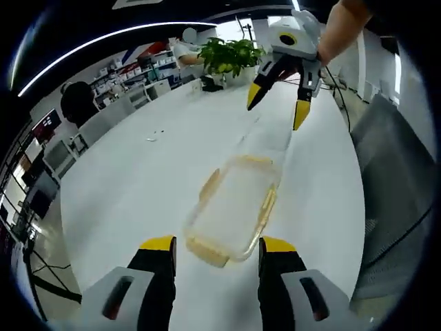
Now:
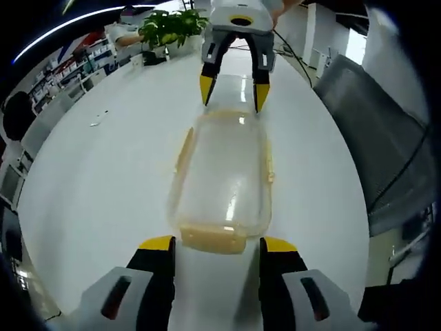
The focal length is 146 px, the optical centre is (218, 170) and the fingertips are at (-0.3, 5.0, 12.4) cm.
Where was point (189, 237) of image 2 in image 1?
[191, 245]
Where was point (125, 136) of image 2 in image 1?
[173, 158]
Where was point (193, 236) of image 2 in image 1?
[194, 245]
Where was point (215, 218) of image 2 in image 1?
[214, 238]
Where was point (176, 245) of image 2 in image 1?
[178, 247]
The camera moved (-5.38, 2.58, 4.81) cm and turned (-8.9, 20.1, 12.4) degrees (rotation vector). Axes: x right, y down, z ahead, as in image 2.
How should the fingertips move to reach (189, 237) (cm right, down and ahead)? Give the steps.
Match in image 1: (191, 245)
Lens distortion: large, but it has little effect on this depth
With the camera's turn undone = (191, 245) rotated by (8.9, -20.1, -12.4) degrees = (153, 235)
Disparity in x = 153 - 189 = -36 px
Pixels from centre = 153 - 218 = -65 px
Depth = (focal length * move right - pixels from centre * move ahead) / disparity = (146 * (-5.38) - (-65) * 4.81) / (-36) = (-785.48 - (-312.65)) / (-36) = -472.83 / (-36) = 13.1 cm
Right of the camera: about -2.8 cm
Down from the camera: about 6.6 cm
Offset = (right, down, depth) - fingertips = (-2.8, 6.6, 13.1) - (-0.3, 5.0, 12.4) = (-2.5, 1.6, 0.7) cm
Would the fingertips close on that exact spot? maybe
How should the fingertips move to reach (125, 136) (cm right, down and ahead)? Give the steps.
Match in image 1: (173, 158)
Lens distortion: too large to triangulate
Estimated depth: about 23.1 cm
Right of the camera: about -17.5 cm
Down from the camera: about -6.5 cm
Offset = (right, down, depth) - fingertips = (-17.5, -6.5, 23.1) - (-0.3, 5.0, 12.4) = (-17.2, -11.5, 10.7) cm
Would the fingertips close on that exact spot? no
